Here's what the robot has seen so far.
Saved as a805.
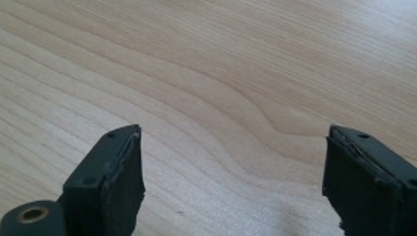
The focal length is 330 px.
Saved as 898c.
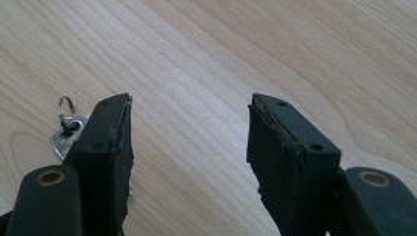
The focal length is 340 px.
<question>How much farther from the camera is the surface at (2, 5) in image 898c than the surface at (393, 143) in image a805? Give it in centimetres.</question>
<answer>5</answer>
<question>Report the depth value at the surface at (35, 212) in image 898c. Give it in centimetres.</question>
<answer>6</answer>
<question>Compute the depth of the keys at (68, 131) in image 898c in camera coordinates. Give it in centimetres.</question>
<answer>18</answer>
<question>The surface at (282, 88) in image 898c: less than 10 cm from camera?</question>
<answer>No</answer>
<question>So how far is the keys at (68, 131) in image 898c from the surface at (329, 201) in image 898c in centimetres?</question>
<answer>14</answer>
